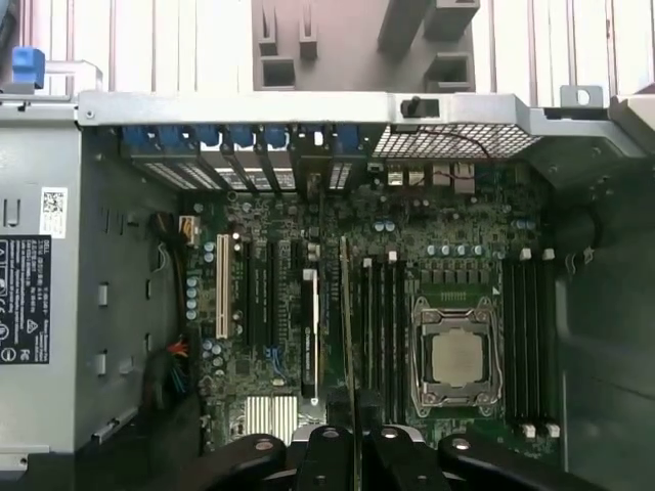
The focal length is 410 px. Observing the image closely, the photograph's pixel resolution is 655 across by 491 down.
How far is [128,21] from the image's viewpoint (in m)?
0.376

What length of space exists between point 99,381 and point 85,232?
3.25 inches

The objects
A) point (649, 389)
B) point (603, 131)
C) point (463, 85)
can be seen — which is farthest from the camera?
point (463, 85)

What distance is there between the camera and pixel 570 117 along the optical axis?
0.738 ft

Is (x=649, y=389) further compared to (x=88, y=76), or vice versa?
(x=649, y=389)

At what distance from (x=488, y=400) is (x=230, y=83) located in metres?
0.365

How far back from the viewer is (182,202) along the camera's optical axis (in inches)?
13.73

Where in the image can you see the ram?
(345, 308)

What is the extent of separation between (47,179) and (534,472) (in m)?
0.236

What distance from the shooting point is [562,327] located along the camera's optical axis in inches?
13.76

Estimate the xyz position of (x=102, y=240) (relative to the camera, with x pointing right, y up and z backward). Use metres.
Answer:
(-0.125, 0.006, -0.226)

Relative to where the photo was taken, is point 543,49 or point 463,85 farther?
point 543,49

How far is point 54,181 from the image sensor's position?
0.203 metres

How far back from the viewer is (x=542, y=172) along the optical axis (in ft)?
1.009

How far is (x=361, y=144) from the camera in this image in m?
0.244

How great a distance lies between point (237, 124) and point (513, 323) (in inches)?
11.18

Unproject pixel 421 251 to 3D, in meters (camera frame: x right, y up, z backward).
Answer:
(0.083, 0.000, -0.354)

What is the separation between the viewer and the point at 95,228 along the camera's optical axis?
219 millimetres
